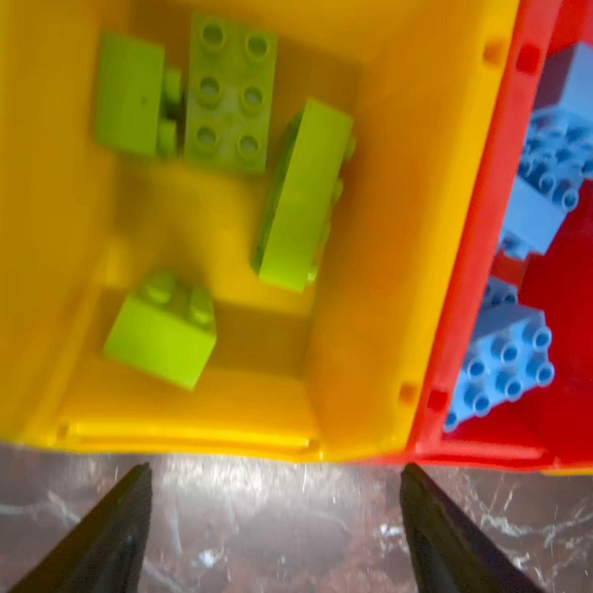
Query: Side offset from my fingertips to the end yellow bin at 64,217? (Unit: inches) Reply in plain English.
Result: Relative to the jaws, the side-to-side position of the end yellow bin at 64,217 is 2.5 inches left.
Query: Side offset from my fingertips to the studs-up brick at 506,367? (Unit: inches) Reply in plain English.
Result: Relative to the jaws, the side-to-side position of the studs-up brick at 506,367 is 4.0 inches right.
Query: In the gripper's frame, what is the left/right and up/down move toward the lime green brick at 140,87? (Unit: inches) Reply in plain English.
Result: To line the gripper up with the lime green brick at 140,87 in its own frame, it should move 1.7 inches left and 3.8 inches up.
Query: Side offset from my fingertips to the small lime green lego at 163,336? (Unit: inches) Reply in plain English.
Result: Relative to the jaws, the side-to-side position of the small lime green lego at 163,336 is 1.4 inches left.
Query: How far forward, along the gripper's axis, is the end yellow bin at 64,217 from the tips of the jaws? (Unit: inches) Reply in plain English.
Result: The end yellow bin at 64,217 lies ahead of the gripper tips, along the gripper axis, by 1.6 inches.
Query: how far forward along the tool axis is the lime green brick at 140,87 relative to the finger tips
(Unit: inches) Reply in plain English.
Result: Ignoring sideways offset, the lime green brick at 140,87 is ahead of the fingertips along the tool axis by 2.7 inches.
